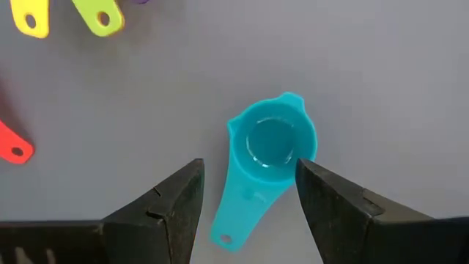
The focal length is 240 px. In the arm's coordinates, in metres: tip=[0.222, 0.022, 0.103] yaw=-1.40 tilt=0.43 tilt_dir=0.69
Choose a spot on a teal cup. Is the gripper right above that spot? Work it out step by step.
Teal cup: at (265, 160)
Going straight down, the gripper lands at: (271, 156)
Offset right in the picture ≈ -0.006 m
Offset up in the picture ≈ -0.004 m
Picture right, in the arm's axes = (cos(yaw), sin(yaw)) = (cos(-1.40), sin(-1.40)) = (0.170, -0.985)
Picture up, in the arm's axes = (-sin(yaw), cos(yaw)) = (0.985, 0.170)
Move = offset right × picture right + offset up × picture up = -0.006 × (0.170, -0.985) + (-0.004) × (0.985, 0.170) = (-0.005, 0.005) m
Target = tip + move = (0.222, 0.022) + (-0.005, 0.005) = (0.217, 0.027) m
Distance to move = √((-0.005)² + 0.005²) = 0.007 m
Lined up (within 0.02 m)? 0.007 < 0.02, so yes
